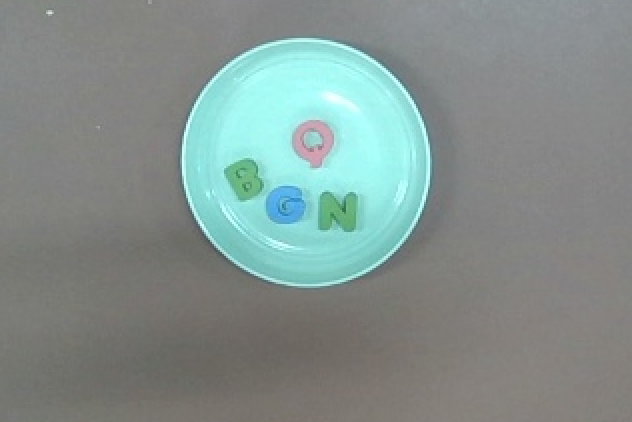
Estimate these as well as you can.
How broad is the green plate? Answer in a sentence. That'd be about 7.8 inches.
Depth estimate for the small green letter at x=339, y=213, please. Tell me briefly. Estimated at 25.3 inches.
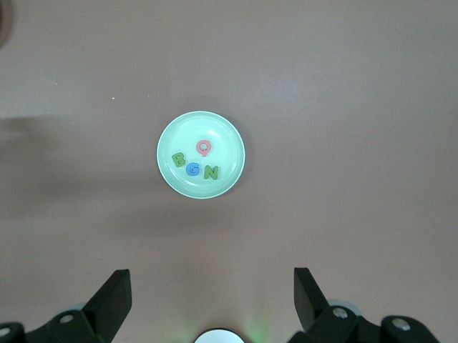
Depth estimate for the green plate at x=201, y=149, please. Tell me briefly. Estimated at 25.2 inches.
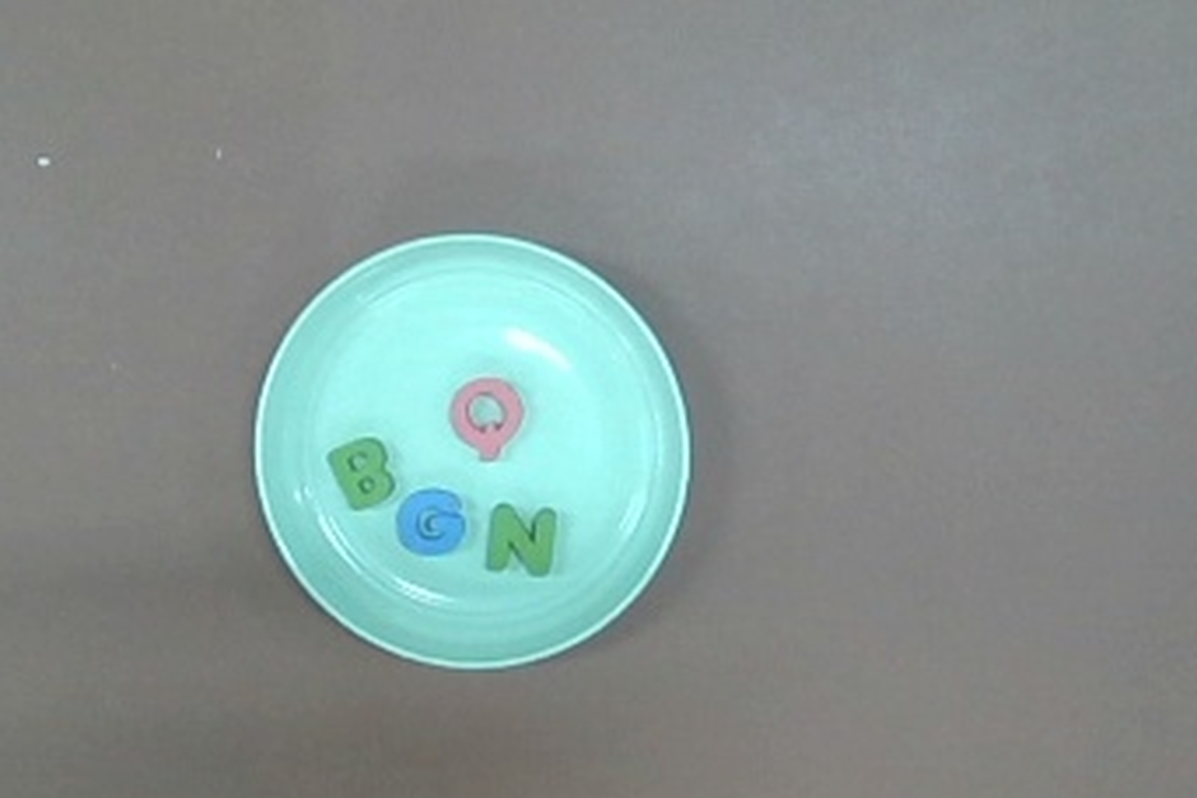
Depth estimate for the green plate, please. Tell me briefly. Estimated at 25.0 inches.
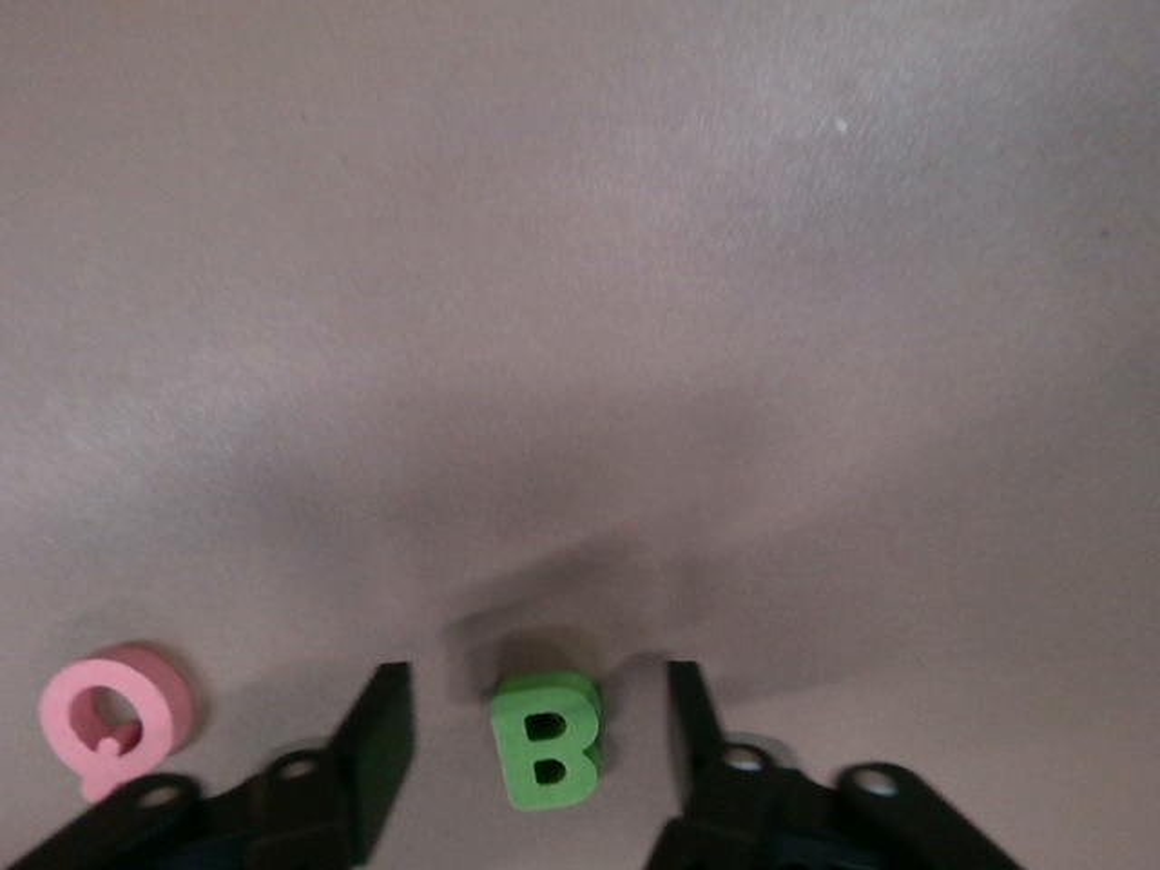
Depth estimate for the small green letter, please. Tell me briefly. Estimated at 6.6 inches.
